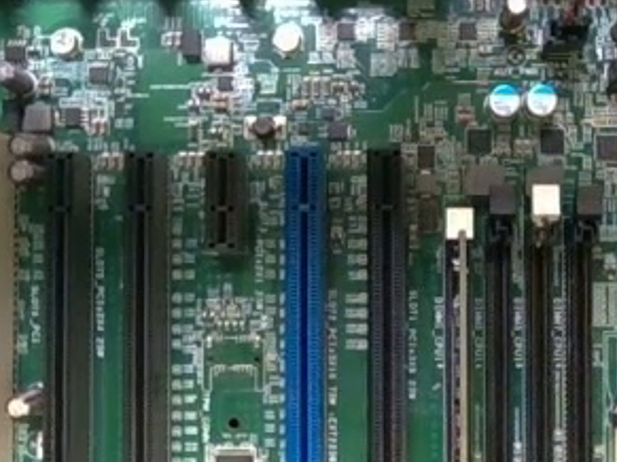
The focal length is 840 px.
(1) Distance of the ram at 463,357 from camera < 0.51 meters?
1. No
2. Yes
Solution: 2. Yes
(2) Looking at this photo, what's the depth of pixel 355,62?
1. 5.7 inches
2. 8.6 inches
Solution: 2. 8.6 inches
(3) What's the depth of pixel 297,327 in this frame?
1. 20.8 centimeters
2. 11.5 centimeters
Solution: 1. 20.8 centimeters
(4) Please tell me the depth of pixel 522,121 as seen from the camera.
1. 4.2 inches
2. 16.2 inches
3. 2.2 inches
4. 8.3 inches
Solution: 4. 8.3 inches
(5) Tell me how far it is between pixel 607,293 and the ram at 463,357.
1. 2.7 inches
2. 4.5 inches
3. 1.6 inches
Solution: 3. 1.6 inches
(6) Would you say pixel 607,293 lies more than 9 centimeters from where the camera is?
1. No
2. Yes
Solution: 2. Yes
